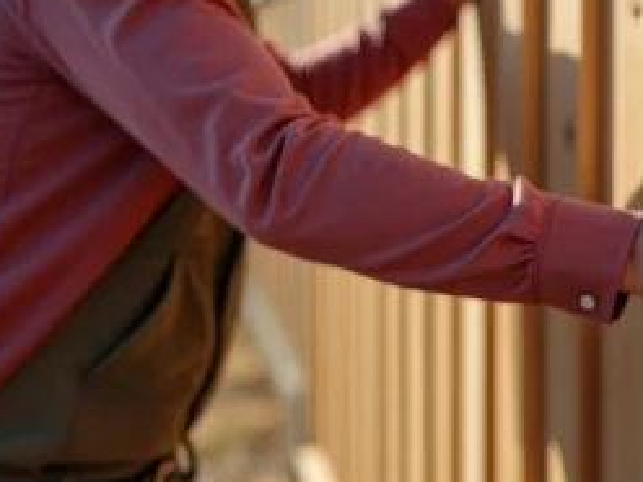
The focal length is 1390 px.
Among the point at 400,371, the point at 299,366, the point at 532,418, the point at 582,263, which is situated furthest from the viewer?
the point at 299,366

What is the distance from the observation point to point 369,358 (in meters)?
4.60

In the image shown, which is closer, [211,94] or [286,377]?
[211,94]

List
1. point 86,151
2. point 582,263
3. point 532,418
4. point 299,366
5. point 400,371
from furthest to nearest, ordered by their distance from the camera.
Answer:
1. point 299,366
2. point 400,371
3. point 532,418
4. point 86,151
5. point 582,263

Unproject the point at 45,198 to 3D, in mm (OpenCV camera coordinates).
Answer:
(-440, -71, 2305)

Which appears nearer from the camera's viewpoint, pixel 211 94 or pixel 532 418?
pixel 211 94

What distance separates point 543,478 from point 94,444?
87 centimetres

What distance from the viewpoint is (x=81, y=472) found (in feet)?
7.87

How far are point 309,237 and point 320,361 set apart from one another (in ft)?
13.7

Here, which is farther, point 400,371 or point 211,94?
point 400,371

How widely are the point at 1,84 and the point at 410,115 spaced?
1747 mm

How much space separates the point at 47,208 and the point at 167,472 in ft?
1.88

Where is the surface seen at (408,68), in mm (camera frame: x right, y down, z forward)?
(200, -400, 3213)

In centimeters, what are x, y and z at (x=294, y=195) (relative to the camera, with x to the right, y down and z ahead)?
(-4, -6, 186)

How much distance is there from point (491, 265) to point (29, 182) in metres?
0.85

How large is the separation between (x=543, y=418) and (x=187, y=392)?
0.69 metres

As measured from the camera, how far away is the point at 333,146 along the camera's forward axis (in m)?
1.85

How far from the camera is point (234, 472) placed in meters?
6.90

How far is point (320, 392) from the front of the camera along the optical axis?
6.11 metres

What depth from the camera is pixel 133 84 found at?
6.55 ft

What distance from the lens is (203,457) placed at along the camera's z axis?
7220mm

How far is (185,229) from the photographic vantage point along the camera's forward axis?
245cm

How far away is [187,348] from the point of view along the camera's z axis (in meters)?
2.49
